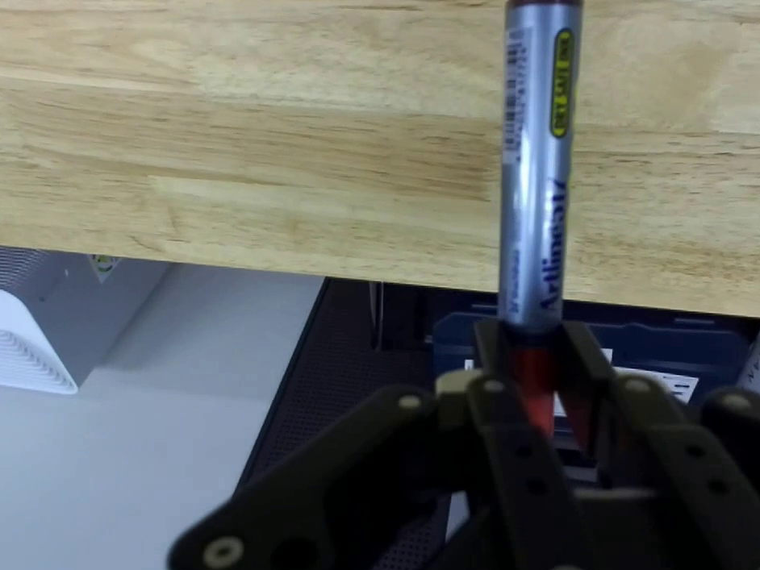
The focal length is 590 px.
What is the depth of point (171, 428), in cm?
98.5
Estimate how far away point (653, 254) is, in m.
0.35
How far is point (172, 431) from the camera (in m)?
0.98
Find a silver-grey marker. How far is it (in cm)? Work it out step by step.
Position in the image: (544, 212)
Endpoints: (503, 166), (570, 168)
Apparent size = √((570 − 503)² + (168 − 166)²) = 67 px
Real size ≈ 1.6 cm
Distance = focal length × real size ÷ apparent size = 590 × 1.6 ÷ 67 = 14.1 cm
